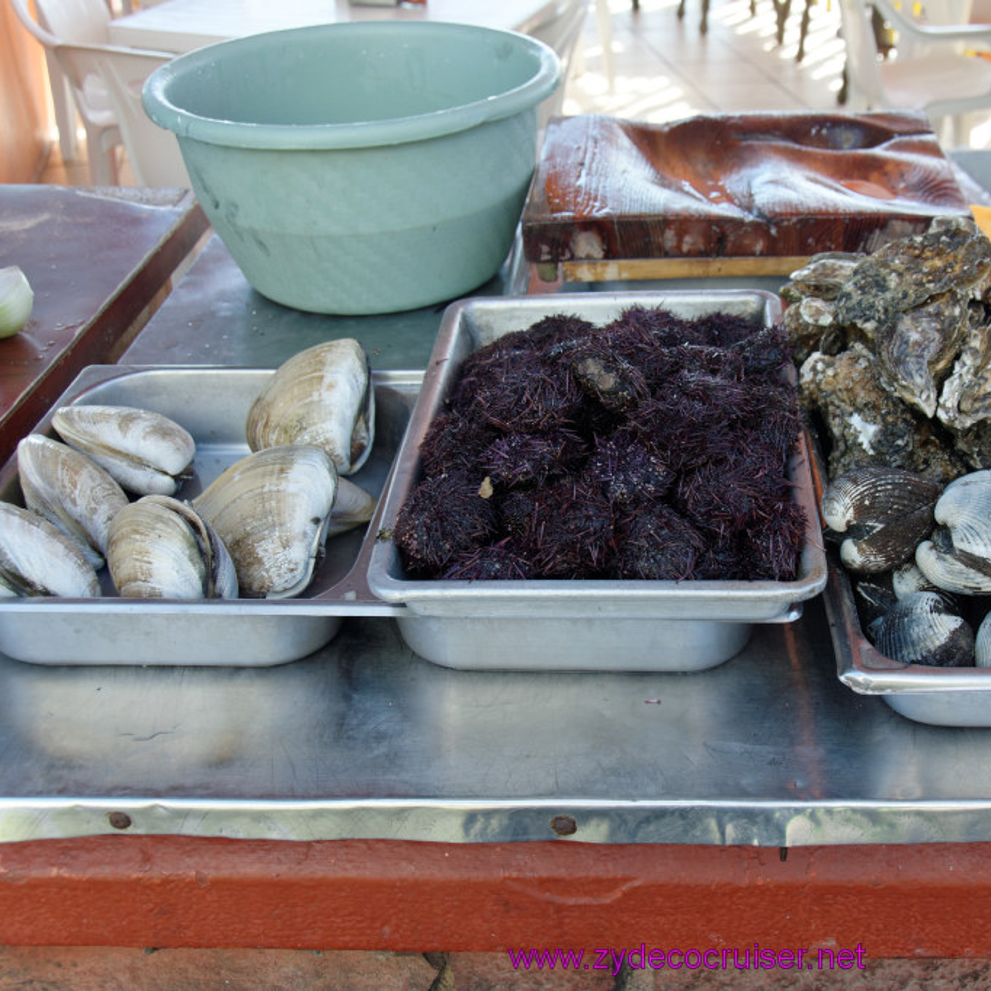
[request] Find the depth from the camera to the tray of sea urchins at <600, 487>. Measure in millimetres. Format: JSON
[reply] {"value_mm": 818}
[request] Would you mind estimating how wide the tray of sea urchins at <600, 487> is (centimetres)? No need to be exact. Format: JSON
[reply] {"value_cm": 28}
